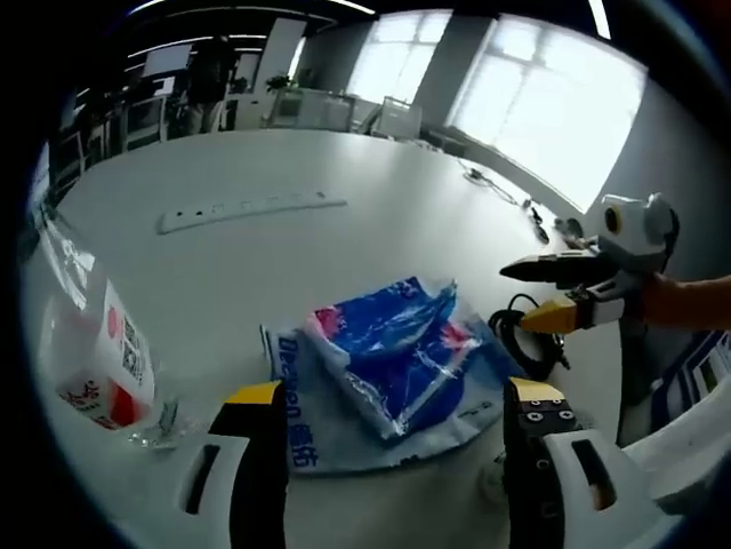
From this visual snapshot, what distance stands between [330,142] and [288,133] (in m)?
0.155

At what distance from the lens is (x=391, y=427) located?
0.416 ft

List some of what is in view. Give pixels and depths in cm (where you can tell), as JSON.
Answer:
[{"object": "white power strip", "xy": [251, 211], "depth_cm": 28.1}, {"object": "big white table", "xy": [377, 183], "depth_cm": 48.4}, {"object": "black cable coil", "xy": [528, 334]}]

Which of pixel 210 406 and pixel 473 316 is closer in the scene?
pixel 210 406

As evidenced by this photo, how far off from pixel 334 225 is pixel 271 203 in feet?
0.344

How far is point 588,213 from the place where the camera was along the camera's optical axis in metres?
1.455

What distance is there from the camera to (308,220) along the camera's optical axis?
0.306 metres

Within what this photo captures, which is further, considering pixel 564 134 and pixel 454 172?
pixel 564 134

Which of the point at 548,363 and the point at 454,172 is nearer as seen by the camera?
the point at 548,363

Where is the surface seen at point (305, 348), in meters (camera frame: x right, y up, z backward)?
(-0.059, -0.047, -0.162)

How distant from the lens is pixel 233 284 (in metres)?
0.194

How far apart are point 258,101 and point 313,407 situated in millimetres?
2970

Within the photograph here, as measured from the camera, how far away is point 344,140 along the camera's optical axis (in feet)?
2.388

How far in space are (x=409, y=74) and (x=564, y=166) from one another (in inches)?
92.98

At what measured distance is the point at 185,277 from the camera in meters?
0.176

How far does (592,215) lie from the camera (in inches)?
56.44

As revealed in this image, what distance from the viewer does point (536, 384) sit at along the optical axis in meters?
0.093

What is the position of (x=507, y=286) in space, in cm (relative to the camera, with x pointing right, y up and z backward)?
(18.9, -0.8, -35.1)
